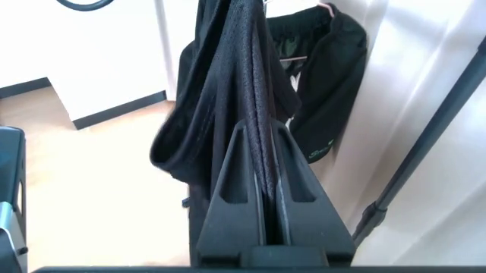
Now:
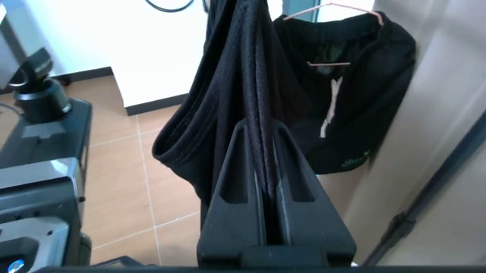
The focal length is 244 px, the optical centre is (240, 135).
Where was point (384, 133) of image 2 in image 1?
[344, 121]
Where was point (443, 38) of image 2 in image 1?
[390, 27]
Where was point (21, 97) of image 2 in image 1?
out of view
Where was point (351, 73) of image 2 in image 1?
[309, 67]
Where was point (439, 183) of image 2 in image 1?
[406, 172]
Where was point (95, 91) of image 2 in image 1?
[31, 106]
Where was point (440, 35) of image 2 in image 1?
[386, 24]
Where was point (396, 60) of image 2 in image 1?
[349, 51]
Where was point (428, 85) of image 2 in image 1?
[380, 72]
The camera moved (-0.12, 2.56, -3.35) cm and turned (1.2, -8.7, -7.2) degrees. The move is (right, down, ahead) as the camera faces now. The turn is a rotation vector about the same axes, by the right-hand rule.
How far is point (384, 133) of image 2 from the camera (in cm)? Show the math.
In image 1: (344, 121)
Lens distortion: small
Without the rotation = (344, 121) rotated by (-1.2, 8.7, 7.2) degrees = (392, 142)
Disparity in y = 142 - 133 = 9 px, too small to triangulate
Depth by eye ≈ 66.8 cm
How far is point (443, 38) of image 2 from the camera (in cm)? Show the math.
In image 1: (390, 27)
Lens distortion: too large to triangulate
Depth by eye ≈ 48.4 cm
